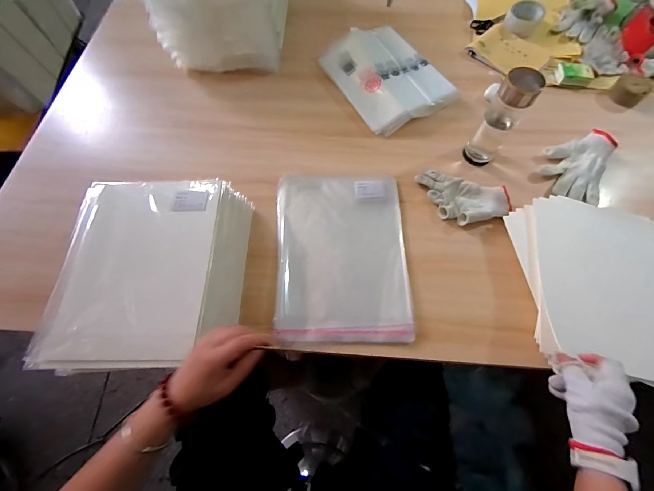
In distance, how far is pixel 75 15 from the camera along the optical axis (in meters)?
1.874

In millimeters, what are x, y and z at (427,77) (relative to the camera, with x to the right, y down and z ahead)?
(250, -418, 723)

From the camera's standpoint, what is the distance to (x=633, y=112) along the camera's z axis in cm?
70.3

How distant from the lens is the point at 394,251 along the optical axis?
21.85 inches

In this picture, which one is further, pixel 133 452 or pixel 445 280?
pixel 445 280

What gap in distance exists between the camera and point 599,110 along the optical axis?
721mm

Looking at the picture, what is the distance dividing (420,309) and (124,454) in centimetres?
46.4

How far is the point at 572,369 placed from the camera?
16.31 inches

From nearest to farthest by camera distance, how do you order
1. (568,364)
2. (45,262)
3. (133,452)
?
(133,452) → (568,364) → (45,262)

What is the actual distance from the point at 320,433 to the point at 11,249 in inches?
44.90

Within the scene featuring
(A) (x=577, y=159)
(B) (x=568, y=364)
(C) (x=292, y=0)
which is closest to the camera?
(B) (x=568, y=364)

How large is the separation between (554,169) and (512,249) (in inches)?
8.66

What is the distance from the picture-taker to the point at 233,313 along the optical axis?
49.5 centimetres

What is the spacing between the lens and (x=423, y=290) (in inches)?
21.50

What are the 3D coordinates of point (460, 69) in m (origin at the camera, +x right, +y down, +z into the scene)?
(0.358, -0.473, 0.780)

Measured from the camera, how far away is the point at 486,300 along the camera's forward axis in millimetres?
532

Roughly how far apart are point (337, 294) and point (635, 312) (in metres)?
0.523

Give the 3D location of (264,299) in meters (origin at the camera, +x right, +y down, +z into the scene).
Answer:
(-0.117, 0.102, 0.550)

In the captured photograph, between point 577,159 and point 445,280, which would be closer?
point 445,280

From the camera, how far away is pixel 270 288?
55.8cm

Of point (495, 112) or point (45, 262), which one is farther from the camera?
point (45, 262)

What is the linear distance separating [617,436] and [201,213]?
0.662m

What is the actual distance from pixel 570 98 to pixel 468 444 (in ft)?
3.255
